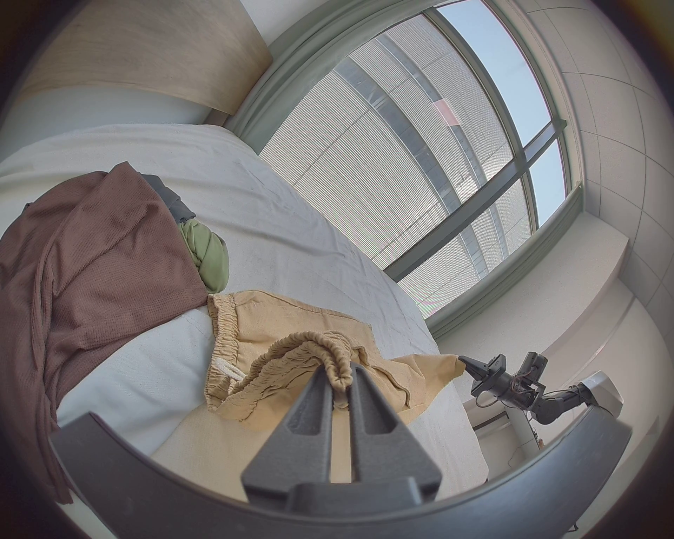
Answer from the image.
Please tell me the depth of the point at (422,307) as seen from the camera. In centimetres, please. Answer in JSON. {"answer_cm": 170.5}
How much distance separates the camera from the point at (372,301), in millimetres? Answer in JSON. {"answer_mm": 756}
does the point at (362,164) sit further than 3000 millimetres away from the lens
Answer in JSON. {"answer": false}
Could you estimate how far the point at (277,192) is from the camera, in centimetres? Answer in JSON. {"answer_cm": 74.1}
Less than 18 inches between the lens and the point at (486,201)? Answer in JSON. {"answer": false}
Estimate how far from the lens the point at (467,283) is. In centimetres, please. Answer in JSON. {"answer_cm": 159.6}
